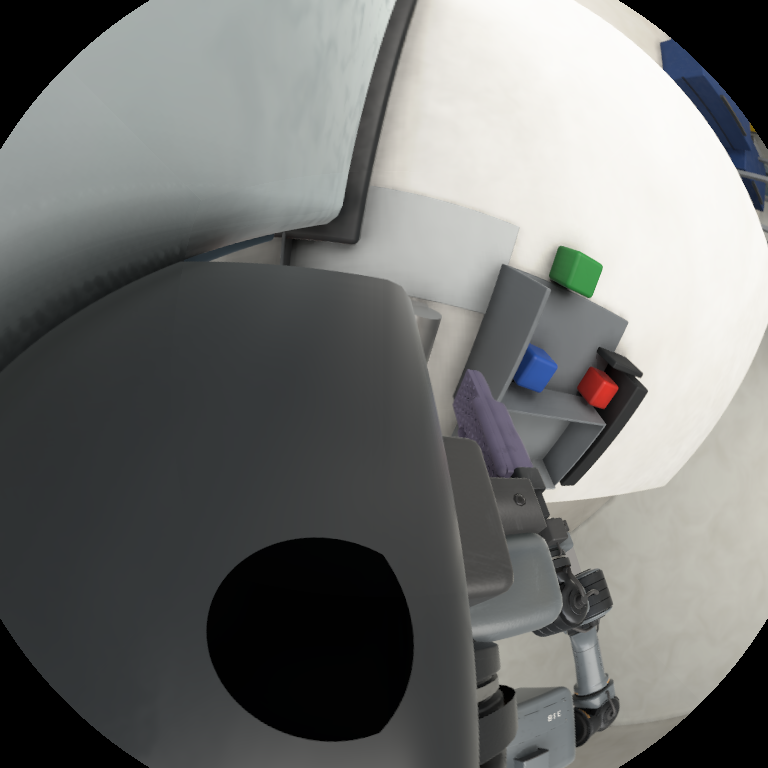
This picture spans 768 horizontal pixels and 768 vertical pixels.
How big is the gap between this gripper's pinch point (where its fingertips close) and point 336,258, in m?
0.217

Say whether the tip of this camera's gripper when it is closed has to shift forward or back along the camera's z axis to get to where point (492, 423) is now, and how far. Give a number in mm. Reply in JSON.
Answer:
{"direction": "back", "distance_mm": 42}

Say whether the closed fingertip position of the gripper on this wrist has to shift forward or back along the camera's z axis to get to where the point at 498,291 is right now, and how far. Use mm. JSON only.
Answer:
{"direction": "forward", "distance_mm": 150}

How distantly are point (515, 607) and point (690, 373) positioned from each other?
861mm

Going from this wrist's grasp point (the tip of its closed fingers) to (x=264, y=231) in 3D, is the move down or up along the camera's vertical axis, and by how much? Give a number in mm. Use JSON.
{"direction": "up", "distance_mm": 66}

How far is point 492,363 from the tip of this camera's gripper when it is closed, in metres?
0.198

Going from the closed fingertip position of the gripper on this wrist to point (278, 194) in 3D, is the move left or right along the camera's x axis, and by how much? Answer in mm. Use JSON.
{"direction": "left", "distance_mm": 43}

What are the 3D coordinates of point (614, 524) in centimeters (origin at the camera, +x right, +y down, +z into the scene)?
(283.7, 172.9, 215.5)

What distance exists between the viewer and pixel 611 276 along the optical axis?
29.4 cm

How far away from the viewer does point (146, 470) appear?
16mm

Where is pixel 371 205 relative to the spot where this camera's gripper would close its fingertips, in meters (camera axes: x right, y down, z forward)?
(-0.014, -0.201, 0.109)

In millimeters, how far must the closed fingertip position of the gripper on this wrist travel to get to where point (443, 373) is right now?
263

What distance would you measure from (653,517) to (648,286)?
3.246 meters

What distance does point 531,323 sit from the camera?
0.231 metres

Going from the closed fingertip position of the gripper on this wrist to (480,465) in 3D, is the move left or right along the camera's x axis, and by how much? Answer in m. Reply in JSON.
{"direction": "right", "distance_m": 0.020}

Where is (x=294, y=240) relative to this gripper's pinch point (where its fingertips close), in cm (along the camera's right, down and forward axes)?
(-11.0, -17.1, 13.2)

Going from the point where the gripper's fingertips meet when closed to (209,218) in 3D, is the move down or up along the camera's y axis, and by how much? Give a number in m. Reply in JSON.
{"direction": "up", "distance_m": 0.040}

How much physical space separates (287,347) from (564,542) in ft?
1.434

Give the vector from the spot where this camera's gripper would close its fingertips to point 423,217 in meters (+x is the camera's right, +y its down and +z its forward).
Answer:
(0.047, -0.190, 0.116)

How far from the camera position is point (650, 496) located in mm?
1769
